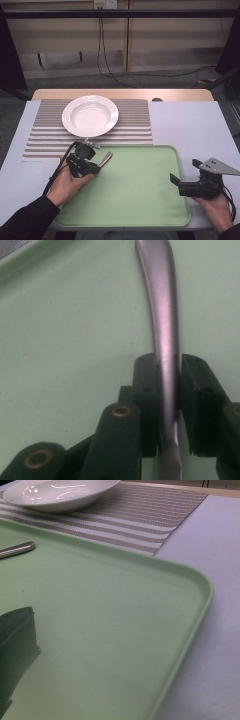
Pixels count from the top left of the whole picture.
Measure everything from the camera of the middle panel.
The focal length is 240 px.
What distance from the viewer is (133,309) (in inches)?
4.73

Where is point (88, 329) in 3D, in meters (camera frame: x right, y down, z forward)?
(-0.015, -0.015, 0.118)

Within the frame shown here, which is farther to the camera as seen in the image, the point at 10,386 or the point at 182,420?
the point at 10,386

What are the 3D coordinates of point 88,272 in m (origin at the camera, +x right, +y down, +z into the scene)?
(-0.016, -0.045, 0.124)

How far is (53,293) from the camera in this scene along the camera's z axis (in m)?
0.122

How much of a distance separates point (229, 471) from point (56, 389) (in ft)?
0.262

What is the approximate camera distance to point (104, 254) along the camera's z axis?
0.126m

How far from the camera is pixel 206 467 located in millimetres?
103

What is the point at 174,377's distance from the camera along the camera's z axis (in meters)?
0.093

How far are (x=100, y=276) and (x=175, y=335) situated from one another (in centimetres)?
5.2

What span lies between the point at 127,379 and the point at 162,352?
0.025m

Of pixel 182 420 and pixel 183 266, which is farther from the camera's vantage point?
pixel 183 266

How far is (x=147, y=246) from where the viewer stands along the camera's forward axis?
109 millimetres

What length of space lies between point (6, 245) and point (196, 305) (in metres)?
0.105

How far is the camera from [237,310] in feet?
0.391

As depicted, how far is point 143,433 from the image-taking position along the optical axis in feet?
0.241

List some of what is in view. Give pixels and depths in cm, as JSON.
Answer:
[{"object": "metal utensil handle", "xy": [160, 299], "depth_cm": 10.5}]
